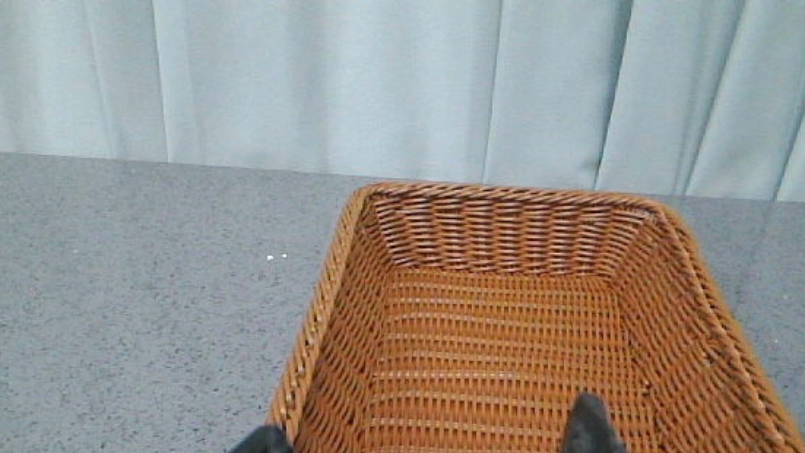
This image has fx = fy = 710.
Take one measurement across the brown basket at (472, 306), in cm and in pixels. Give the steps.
Actual size ~ 24.3 cm
Edge pixels: (281, 385), (769, 385)
Size in pixels = 769 - 281 = 488 px
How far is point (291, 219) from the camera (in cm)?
63.0
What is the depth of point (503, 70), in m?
0.66
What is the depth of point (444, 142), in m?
0.71
